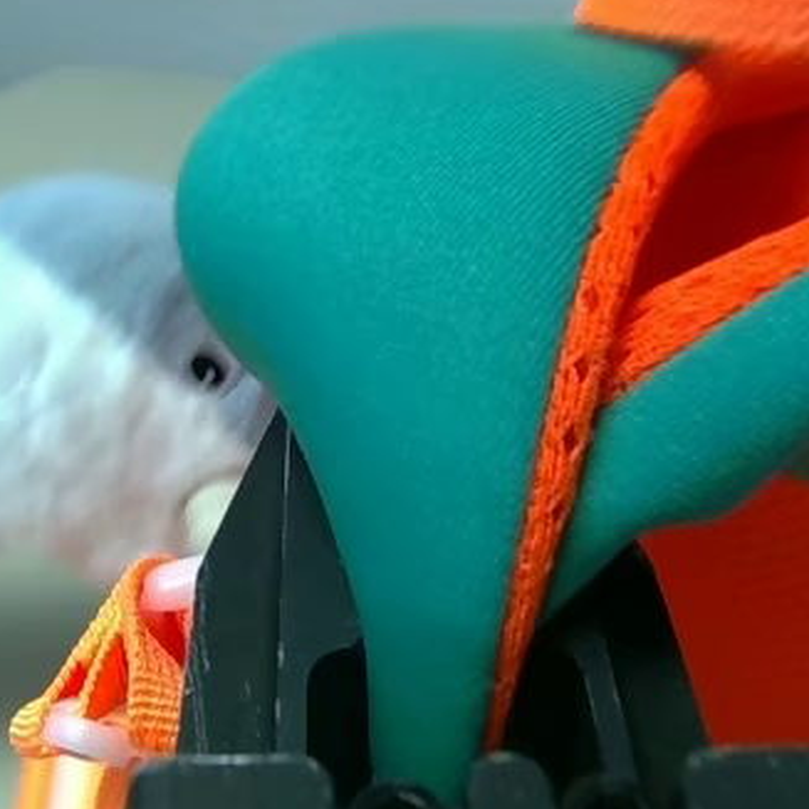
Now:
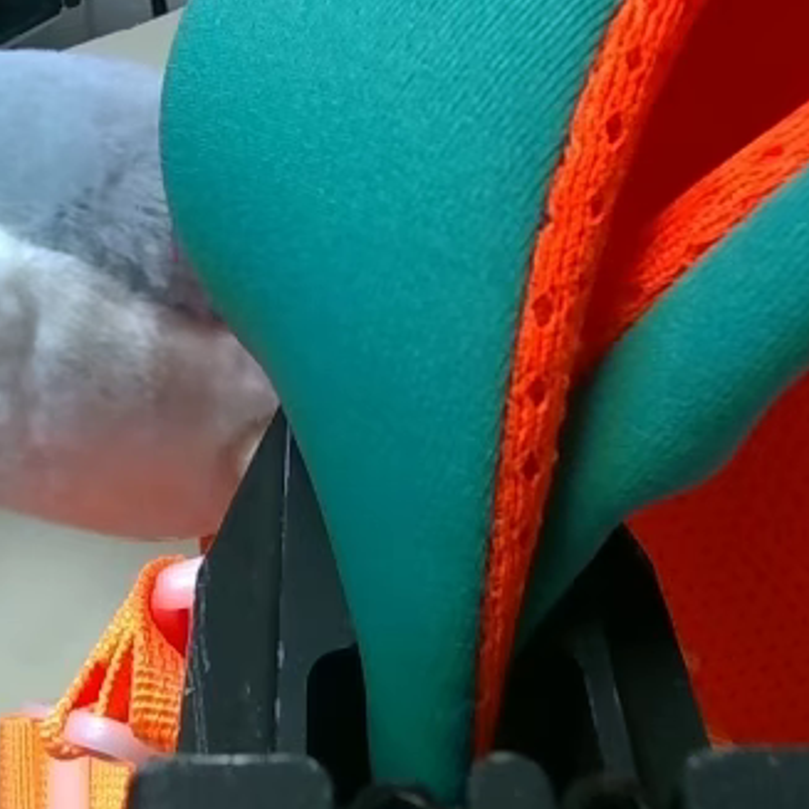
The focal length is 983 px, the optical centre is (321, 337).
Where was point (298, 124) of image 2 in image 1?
moved
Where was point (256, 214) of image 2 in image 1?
moved
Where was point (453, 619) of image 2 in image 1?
moved
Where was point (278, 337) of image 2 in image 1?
moved
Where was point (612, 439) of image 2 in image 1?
moved
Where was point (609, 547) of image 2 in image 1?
on the gripper
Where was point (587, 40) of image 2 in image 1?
moved
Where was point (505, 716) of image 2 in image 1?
on the gripper
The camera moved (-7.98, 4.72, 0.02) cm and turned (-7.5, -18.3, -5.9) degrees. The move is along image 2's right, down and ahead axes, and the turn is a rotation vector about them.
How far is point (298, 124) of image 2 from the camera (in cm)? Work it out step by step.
Same point in image 1: it moved, so can't triangulate
Estimated depth ≈ 7.3 cm
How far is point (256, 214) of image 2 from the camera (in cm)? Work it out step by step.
Same point in image 1: it moved, so can't triangulate
Estimated depth ≈ 7.6 cm
